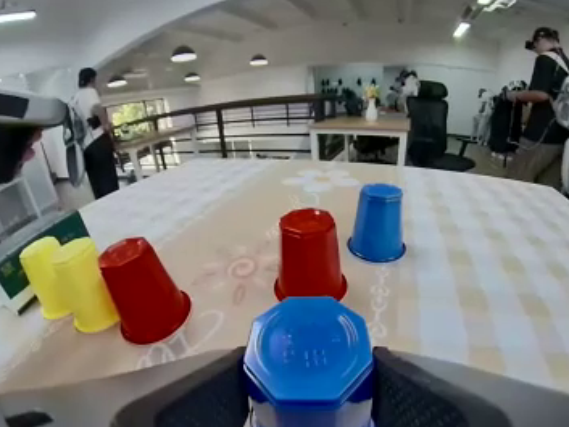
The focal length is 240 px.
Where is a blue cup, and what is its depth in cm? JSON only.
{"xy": [376, 240], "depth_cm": 26.7}
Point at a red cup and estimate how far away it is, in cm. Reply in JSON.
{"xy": [147, 298], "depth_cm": 17.0}
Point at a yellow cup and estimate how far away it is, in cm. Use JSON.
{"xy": [94, 318], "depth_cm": 17.9}
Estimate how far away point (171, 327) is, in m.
0.187
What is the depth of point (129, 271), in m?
0.157
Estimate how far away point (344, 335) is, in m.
0.086
